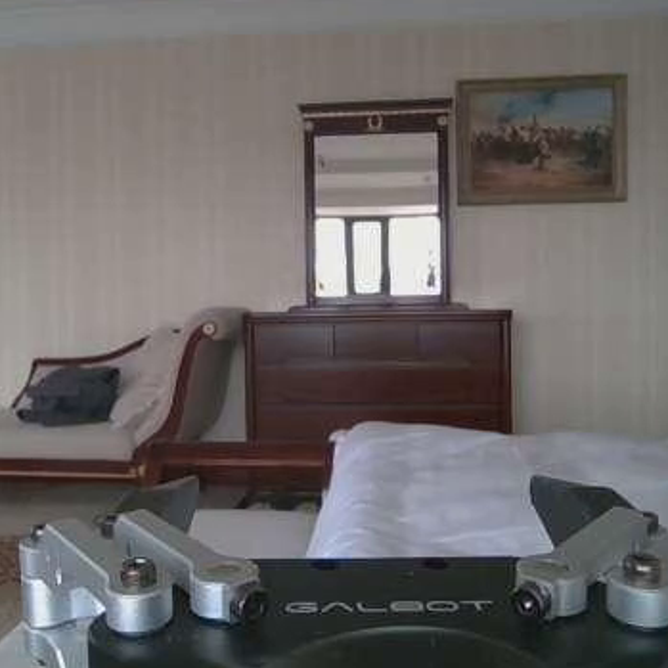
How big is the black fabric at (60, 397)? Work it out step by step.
True size ≈ 37.9 cm
Edges: (29, 397), (115, 397)
Size in pixels = 115 - 29 = 86 px
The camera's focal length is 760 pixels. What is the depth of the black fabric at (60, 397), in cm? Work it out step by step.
Depth = focal length · true size / size in pixels = 760 · 37.9 / 86 = 334.9 cm
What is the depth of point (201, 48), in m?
3.758
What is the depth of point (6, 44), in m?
3.849
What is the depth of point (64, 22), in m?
3.817
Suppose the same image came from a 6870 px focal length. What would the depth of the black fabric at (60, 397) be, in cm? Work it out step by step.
Depth = focal length · true size / size in pixels = 6870 · 37.9 / 86 = 3027.6 cm
